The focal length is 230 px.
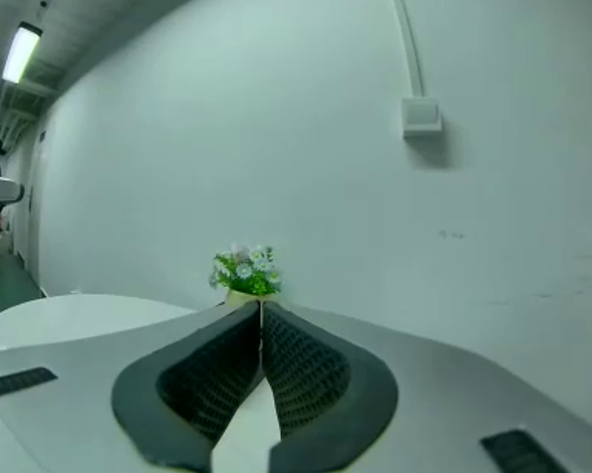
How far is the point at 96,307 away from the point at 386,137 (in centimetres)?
96.3

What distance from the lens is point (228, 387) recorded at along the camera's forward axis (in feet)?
0.304

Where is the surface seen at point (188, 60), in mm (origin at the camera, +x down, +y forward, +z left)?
(-737, 741, 444)

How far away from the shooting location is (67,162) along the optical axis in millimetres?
1282

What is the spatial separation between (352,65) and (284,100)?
0.220m

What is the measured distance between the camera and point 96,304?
58.7 cm

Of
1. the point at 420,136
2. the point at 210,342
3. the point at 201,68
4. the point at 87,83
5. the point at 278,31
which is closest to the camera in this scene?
the point at 210,342

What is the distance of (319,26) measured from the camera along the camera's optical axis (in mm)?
545

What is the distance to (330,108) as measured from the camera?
0.566 meters

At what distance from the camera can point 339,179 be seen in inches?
22.68

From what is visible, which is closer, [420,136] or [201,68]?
[420,136]

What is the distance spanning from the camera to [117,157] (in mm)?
952

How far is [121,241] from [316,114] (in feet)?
3.443

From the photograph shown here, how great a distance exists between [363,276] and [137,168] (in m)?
1.011

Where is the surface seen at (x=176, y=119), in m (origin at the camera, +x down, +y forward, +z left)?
(-0.462, 0.776, 0.477)

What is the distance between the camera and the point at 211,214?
28.66 inches

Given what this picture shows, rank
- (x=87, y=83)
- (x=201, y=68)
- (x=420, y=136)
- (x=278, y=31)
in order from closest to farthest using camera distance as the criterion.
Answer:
1. (x=420, y=136)
2. (x=278, y=31)
3. (x=201, y=68)
4. (x=87, y=83)

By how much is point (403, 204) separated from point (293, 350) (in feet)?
1.689

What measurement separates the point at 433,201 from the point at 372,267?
21.0cm

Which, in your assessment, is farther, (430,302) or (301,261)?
(301,261)

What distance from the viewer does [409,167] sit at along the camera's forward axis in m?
0.515

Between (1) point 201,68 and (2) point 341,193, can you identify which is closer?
(2) point 341,193

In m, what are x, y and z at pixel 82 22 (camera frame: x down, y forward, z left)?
(-1.753, 0.939, 1.783)
